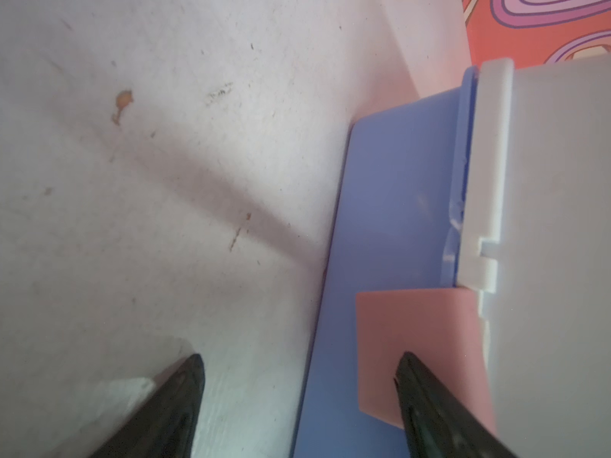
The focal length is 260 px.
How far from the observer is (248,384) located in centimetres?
11.6

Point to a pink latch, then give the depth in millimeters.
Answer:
(405,329), 98 millimeters

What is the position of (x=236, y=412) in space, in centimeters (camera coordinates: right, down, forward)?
(-3.0, 7.4, 11.1)

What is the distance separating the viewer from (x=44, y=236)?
6.3 cm

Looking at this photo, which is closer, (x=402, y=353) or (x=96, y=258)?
(x=96, y=258)

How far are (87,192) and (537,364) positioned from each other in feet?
0.469

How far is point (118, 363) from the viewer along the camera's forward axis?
0.253 feet

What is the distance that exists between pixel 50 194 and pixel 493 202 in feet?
0.467

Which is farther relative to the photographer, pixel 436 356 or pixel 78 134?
pixel 436 356

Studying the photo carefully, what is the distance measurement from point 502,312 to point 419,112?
9.8cm

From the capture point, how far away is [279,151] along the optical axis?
0.124 meters

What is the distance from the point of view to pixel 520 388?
0.084 meters

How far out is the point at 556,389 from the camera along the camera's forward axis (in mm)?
80

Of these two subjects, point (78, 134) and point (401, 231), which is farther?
point (401, 231)

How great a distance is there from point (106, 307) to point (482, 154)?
0.143 meters

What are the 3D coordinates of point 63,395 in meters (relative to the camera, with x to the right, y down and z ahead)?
(-0.065, 0.042, 0.068)

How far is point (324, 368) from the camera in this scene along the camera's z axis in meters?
0.137

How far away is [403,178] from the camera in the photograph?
133 millimetres
